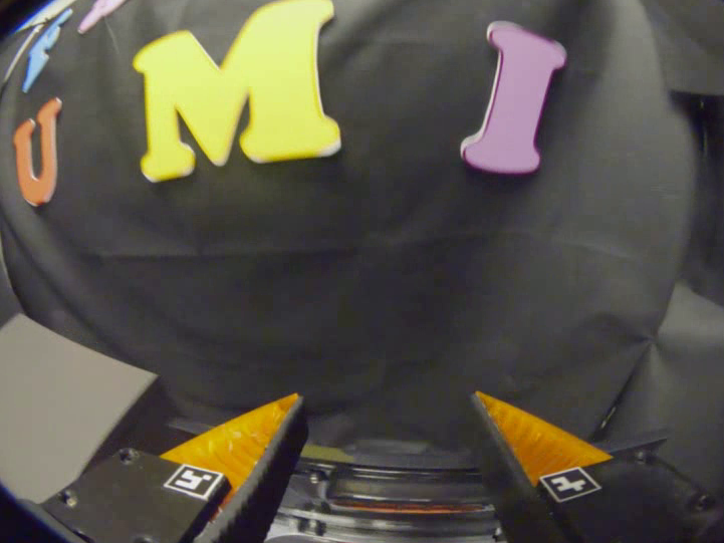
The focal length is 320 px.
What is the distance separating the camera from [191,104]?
40.1 cm

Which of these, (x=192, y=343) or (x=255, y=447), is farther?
(x=192, y=343)

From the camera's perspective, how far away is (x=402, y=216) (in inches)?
19.54

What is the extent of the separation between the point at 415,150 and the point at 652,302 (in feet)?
1.720

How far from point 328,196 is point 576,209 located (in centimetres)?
40.3

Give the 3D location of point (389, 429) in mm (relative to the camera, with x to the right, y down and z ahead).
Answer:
(56, 437, 693)

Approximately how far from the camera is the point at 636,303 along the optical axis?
16.75 inches

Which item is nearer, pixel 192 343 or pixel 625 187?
pixel 625 187

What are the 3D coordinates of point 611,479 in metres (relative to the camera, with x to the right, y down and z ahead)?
(0.068, 0.069, 0.050)

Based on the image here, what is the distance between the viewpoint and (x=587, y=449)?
0.077m

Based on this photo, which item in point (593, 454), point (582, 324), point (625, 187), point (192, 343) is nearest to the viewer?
point (593, 454)

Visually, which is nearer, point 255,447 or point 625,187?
point 255,447

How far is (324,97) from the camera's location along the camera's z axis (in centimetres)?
39.8

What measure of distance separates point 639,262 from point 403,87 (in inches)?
20.07

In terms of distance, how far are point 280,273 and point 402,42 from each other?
476mm

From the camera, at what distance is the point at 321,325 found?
0.602m

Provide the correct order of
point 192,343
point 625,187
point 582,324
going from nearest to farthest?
1. point 625,187
2. point 582,324
3. point 192,343

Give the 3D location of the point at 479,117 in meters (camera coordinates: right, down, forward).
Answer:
(0.165, -0.260, 0.400)

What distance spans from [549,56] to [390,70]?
0.254 meters

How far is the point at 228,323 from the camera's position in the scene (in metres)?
0.616

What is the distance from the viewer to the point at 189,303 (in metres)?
0.603

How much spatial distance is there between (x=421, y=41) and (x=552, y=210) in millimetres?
371

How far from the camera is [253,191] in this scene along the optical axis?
1.588 ft
